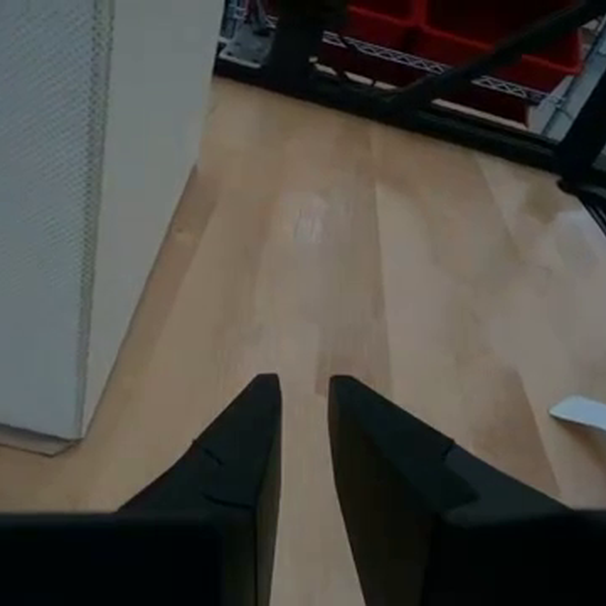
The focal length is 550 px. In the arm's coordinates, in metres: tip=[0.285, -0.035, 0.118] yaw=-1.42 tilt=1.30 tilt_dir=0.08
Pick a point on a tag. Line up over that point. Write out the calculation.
Tag: at (583, 411)
Going straight down, the gripper lands: below the image
Offset right in the image ≈ 0.212 m
Offset up in the image ≈ 0.143 m
Image right, in the arm's axes = (cos(yaw), sin(yaw)) = (cos(-1.42), sin(-1.42)) = (0.150, -0.989)
Image up, in the arm's axes = (-sin(yaw), cos(yaw)) = (0.989, 0.150)
Move = offset right × image right + offset up × image up = 0.212 × (0.150, -0.989) + 0.143 × (0.989, 0.150) = (0.173, -0.188) m
New position = tip + move = (0.285, -0.035) + (0.173, -0.188) = (0.458, -0.223) m
Length of the move = √(0.173² + (-0.188)²) = 0.255 m
Lined up before the move (within 0.02 m)? 0.255 ≥ 0.02, so no
